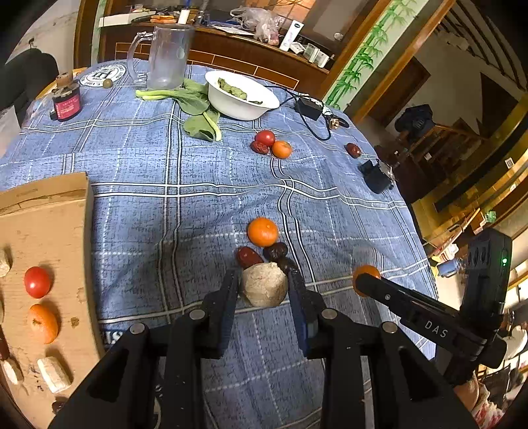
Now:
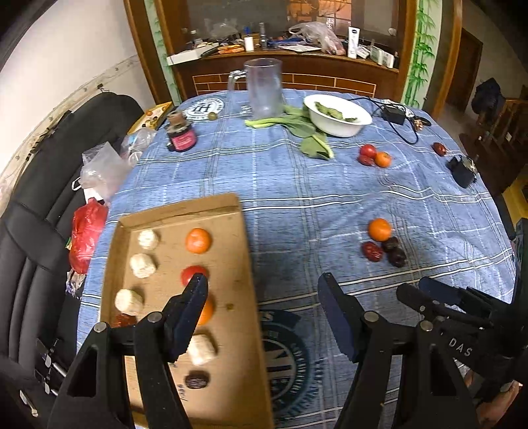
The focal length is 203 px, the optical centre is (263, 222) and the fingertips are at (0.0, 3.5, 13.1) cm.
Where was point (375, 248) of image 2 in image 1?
[253, 255]
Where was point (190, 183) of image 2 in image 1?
[54, 159]
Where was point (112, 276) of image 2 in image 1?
out of view
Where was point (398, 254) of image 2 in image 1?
[286, 264]
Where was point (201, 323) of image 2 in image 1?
[48, 342]
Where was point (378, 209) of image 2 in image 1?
[264, 205]
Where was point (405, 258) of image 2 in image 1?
[295, 269]
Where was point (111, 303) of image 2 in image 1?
out of view
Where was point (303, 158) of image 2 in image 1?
[182, 137]
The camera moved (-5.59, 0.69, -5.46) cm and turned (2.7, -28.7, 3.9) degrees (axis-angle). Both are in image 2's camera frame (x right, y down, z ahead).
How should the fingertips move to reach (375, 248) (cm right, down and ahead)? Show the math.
In image 1: (253, 255)
Lens distortion: too large to triangulate
Estimated depth ~ 23.7 cm
Right of the camera ~ 14.8 cm
Down from the camera ~ 3.4 cm
From the fingertips = (right, down, depth) - fingertips = (14.8, 3.4, 23.7) - (0.0, 3.5, 13.1) = (14.8, -0.1, 10.6) cm
Between the fingers? no
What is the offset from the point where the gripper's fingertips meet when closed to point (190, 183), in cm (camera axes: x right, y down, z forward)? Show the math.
In image 1: (54, 159)
Lens distortion: too large to triangulate
Estimated depth ~ 32.5 cm
Right of the camera ~ -12.4 cm
Down from the camera ~ -6.6 cm
From the fingertips = (right, down, depth) - fingertips = (-12.4, -6.6, 32.5) - (0.0, 3.5, 13.1) = (-12.4, -10.1, 19.4) cm
Between the fingers? no
